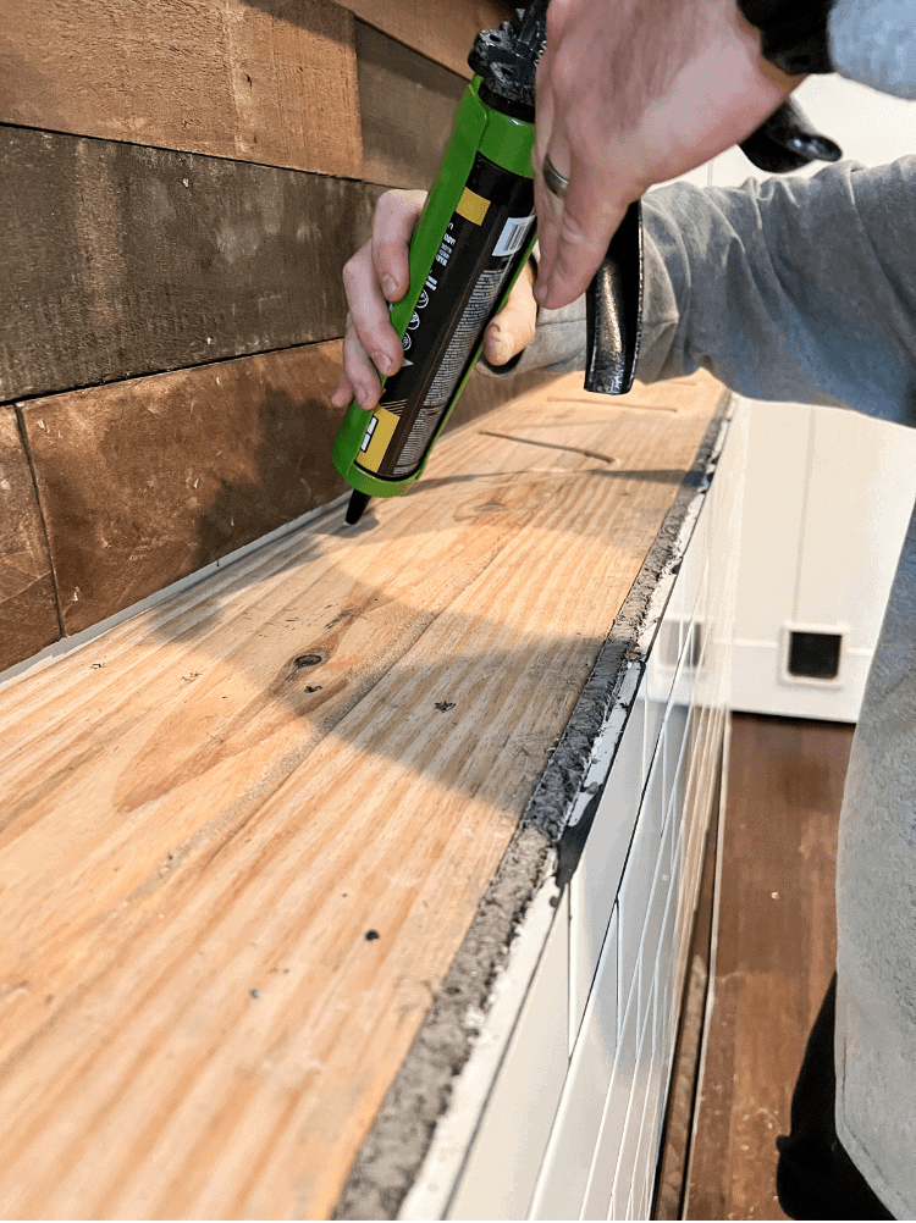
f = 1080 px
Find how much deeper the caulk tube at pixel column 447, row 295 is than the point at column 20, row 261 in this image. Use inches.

Close to 3.9 in.

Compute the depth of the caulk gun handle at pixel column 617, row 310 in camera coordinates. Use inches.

I'd say 21.7 in.

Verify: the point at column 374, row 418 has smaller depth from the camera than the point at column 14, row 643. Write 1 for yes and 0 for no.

0

